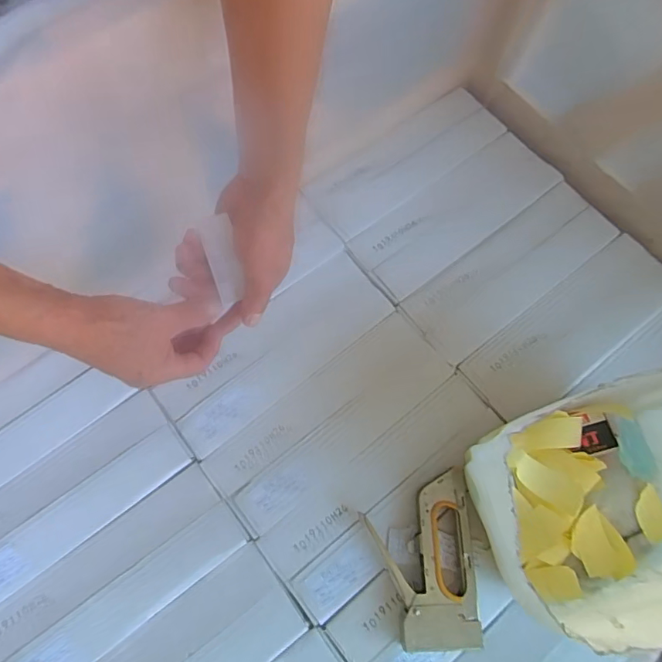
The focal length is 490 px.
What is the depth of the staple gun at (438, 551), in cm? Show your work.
Edge pixels: (447, 469), (468, 650)
Real size ≈ 19.2 cm
Size in the image = √((468 − 447)² + (650 − 469)²) = 182 px
Distance = focal length × real size / size in the image = 490 × 19.2 / 182 = 51.7 cm
